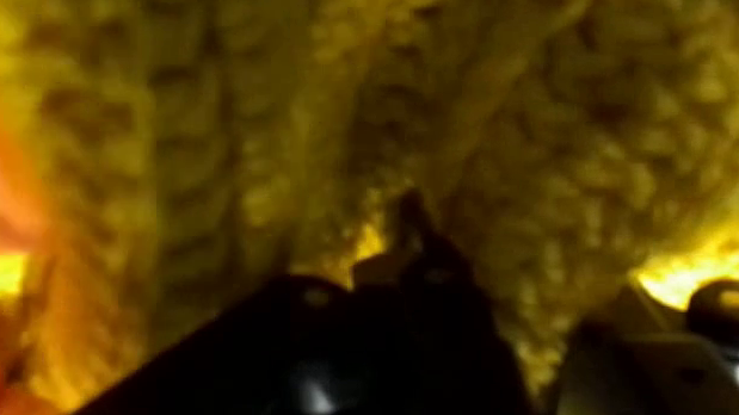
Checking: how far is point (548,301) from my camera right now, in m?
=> approx. 0.133 m
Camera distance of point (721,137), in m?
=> approx. 0.129 m
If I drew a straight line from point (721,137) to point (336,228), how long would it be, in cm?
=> approx. 6.0 cm
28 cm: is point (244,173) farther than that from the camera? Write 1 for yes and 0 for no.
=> 0
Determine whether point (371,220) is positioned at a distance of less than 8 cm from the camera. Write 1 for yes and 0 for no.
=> 0
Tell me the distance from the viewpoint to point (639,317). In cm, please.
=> approx. 12.2 cm
